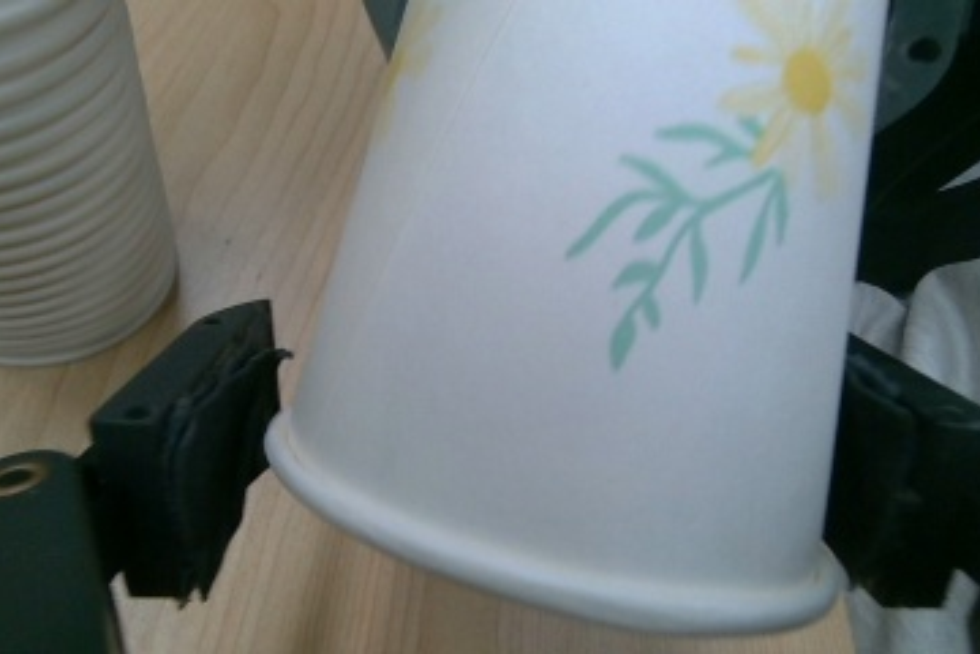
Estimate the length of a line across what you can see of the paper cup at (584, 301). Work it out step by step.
Actual span ≈ 6.0 cm
Edge pixels: (330, 281), (845, 323)
Apparent span = √((845 - 330)² + (323 - 281)²) = 517 px
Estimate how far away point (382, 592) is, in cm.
15.7
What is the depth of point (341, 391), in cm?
7.4
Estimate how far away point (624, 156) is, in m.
0.058
